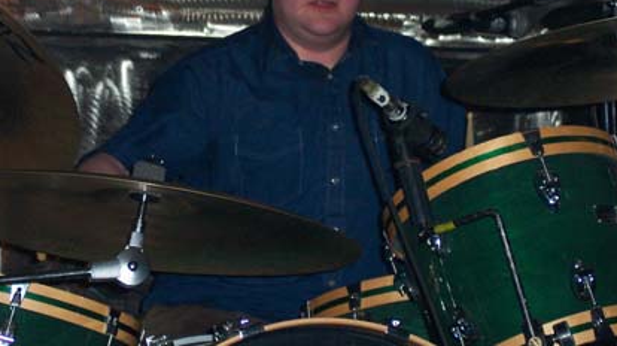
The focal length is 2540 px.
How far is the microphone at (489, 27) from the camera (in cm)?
370.0
